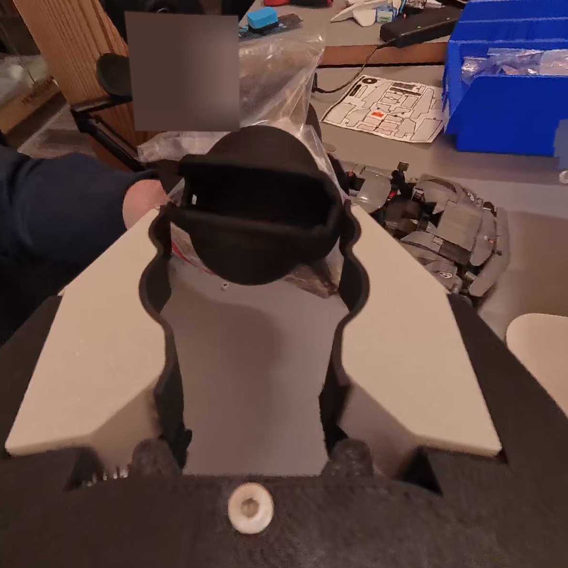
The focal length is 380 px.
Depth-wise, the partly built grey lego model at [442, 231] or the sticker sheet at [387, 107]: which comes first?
the partly built grey lego model
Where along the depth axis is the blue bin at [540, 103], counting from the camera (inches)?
15.8 in
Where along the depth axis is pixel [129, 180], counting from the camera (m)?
0.350 m
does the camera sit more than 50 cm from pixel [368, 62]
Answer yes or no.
yes
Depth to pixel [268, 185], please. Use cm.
12.2 cm
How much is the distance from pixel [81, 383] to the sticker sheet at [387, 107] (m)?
0.582 m
